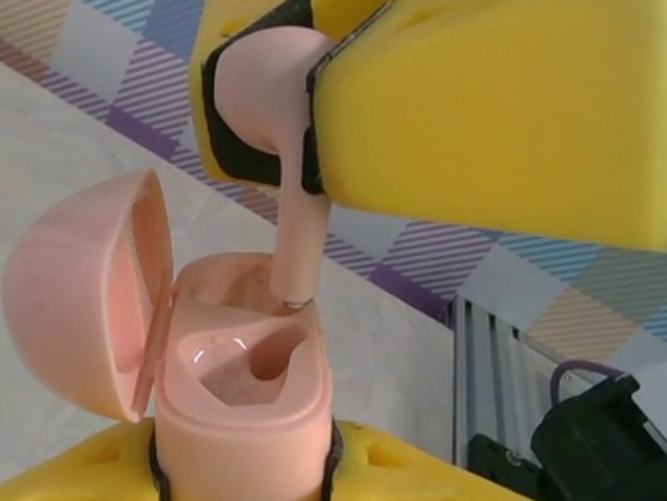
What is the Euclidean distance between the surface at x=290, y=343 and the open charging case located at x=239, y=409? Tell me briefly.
approx 0.6 inches

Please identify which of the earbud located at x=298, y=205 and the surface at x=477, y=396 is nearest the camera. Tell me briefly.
The earbud located at x=298, y=205 is closer to the camera.

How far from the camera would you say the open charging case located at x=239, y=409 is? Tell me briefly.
The camera is 2.7 inches from the open charging case located at x=239, y=409.

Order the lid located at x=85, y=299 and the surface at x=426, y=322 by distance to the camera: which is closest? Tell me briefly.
The lid located at x=85, y=299 is closer to the camera.

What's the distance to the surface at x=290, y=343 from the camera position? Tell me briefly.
Maybe 3.3 inches.

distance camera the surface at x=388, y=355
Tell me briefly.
Close to 24.0 inches.

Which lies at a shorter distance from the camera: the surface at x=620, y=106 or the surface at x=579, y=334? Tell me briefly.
The surface at x=620, y=106 is closer to the camera.

